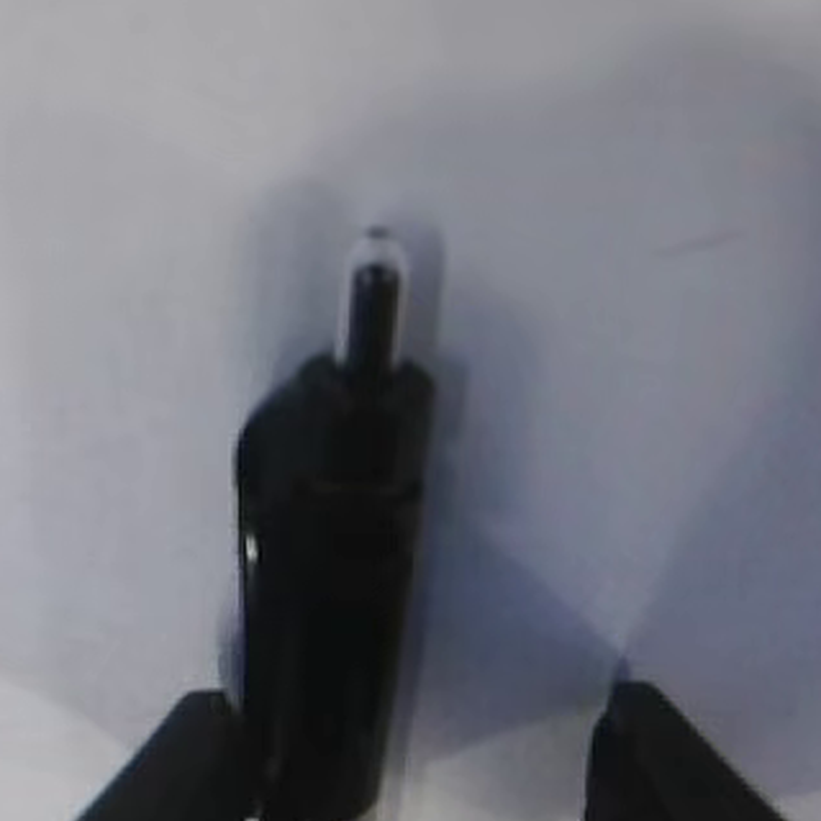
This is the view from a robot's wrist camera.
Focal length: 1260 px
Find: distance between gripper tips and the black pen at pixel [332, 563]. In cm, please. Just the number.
2.5
